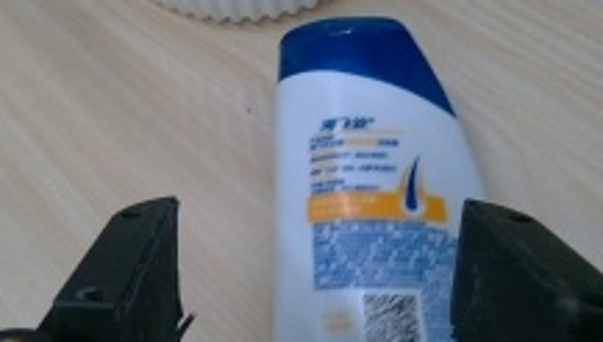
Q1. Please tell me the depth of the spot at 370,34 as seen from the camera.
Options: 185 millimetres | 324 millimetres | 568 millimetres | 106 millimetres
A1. 185 millimetres

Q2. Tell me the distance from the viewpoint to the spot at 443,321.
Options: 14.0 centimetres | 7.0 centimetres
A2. 14.0 centimetres

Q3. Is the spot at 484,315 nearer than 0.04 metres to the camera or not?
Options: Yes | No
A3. No

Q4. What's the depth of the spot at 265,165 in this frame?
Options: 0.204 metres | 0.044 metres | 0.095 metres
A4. 0.204 metres

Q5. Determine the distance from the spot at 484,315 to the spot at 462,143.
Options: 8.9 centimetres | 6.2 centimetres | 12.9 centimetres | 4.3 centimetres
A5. 8.9 centimetres

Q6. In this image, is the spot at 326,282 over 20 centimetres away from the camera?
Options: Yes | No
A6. No

